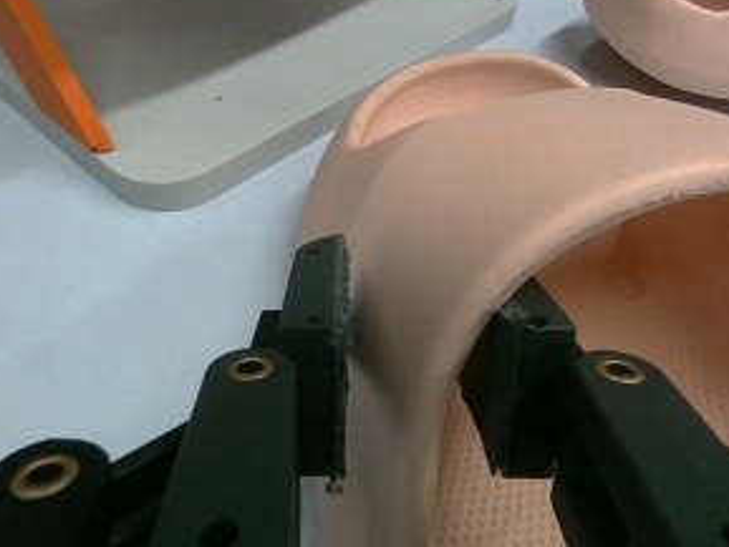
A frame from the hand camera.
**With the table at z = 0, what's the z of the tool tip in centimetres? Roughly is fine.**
approx. 4 centimeters

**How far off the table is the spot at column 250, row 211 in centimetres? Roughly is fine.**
approx. 0 centimeters

